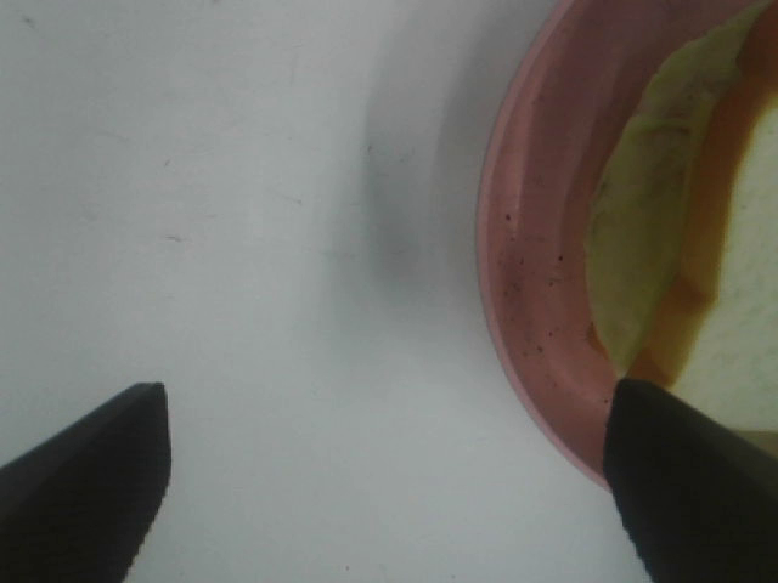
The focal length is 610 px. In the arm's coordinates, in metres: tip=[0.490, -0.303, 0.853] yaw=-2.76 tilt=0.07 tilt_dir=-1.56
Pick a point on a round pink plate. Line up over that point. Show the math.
Round pink plate: pixel (535, 267)
Spot straight below the gripper: (375, 273)
Offset right in the image: about 0.054 m
Offset up in the image: about 0.004 m
Image right, in the arm's axes = (cos(yaw), sin(yaw)) = (cos(-2.76), sin(-2.76)) = (-0.928, -0.372)
Image up, in the arm's axes = (-sin(yaw), cos(yaw)) = (0.372, -0.928)
Move = offset right * image right + offset up * image up = 0.054 * (-0.928, -0.372) + 0.004 * (0.372, -0.928) = (-0.049, -0.024) m
New position = tip + move = (0.490, -0.303) + (-0.049, -0.024) = (0.441, -0.327) m
Length of the move = sqrt((-0.049)^2 + (-0.024)^2) = 0.055 m
Lined up to begin with (within 0.02 m)? 0.055 >= 0.02, so no
